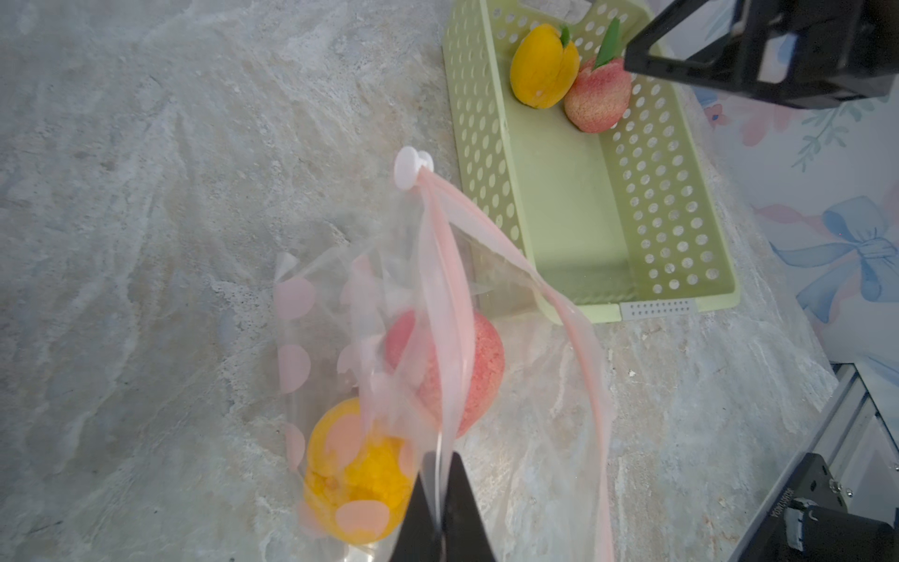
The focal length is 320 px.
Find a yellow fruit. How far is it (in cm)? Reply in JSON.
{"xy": [544, 61], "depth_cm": 29.7}
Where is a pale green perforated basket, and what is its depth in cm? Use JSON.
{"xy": [600, 203], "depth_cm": 34.8}
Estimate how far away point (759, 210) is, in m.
0.511
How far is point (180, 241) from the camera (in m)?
0.193
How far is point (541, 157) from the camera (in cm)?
32.9
